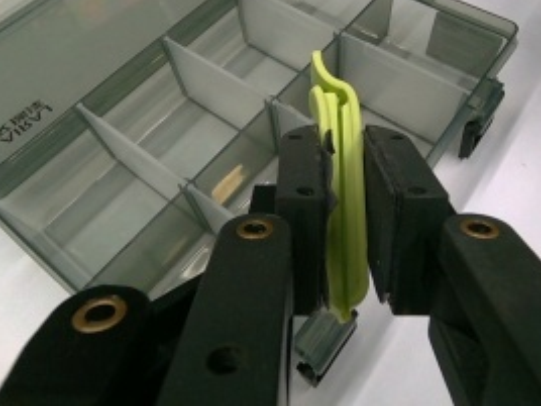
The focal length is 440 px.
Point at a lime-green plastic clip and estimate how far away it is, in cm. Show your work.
Position in the image: (336, 106)
Endpoints: (332, 76), (354, 305)
Size in pixels = √((354 − 332)² + (305 − 76)²) = 230 px
Physical size ≈ 5.5 cm
Depth = focal length × physical size ÷ size in pixels = 440 × 5.5 ÷ 230 = 10.5 cm
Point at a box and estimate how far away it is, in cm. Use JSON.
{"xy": [103, 99], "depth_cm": 19.0}
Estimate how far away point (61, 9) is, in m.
0.272
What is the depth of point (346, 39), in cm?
19.6
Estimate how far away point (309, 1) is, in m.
0.260
